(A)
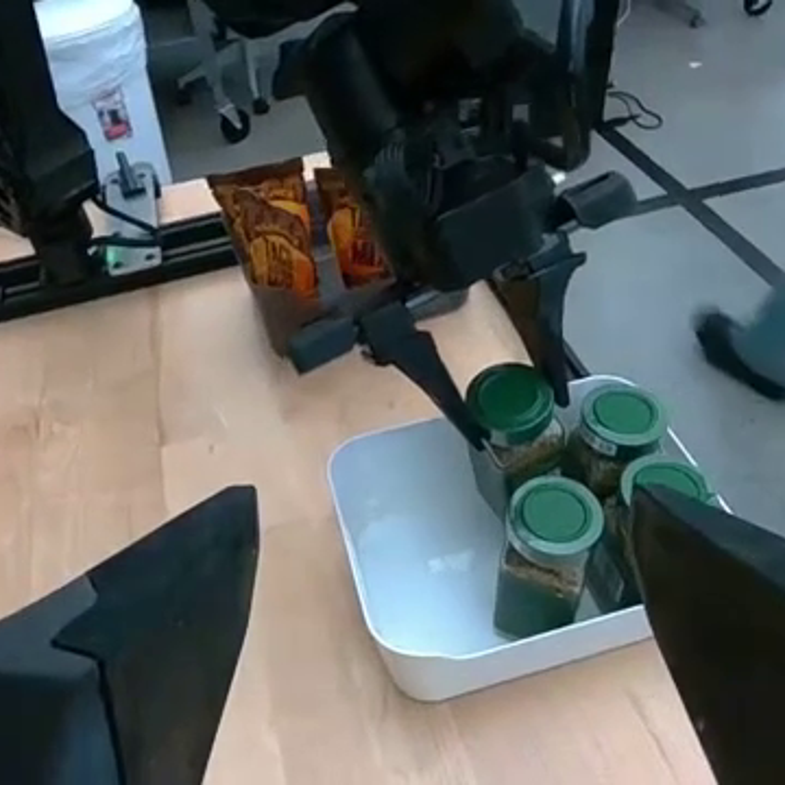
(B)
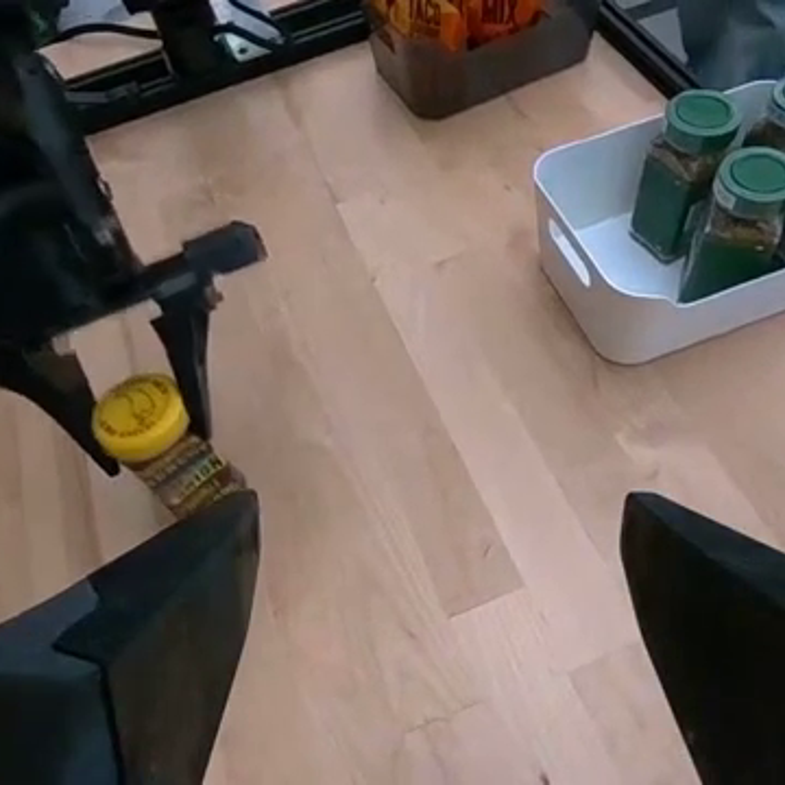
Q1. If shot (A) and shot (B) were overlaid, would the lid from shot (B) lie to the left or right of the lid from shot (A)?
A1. right

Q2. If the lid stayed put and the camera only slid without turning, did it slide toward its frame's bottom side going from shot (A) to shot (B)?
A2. yes

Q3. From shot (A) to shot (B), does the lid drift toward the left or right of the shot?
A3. right

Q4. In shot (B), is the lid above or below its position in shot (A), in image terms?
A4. above

